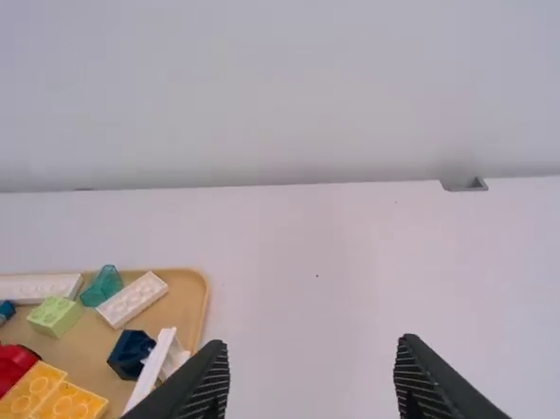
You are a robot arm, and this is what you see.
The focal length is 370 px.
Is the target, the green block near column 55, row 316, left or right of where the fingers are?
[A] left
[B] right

[A]

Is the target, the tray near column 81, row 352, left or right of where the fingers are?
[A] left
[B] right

[A]

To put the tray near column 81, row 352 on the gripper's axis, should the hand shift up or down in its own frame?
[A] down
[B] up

[A]

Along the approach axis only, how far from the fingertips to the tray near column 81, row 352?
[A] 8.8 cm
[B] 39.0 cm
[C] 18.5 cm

[C]

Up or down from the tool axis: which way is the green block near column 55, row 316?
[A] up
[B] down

[B]

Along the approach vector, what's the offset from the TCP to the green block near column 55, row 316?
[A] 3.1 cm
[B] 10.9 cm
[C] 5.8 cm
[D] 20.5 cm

[D]

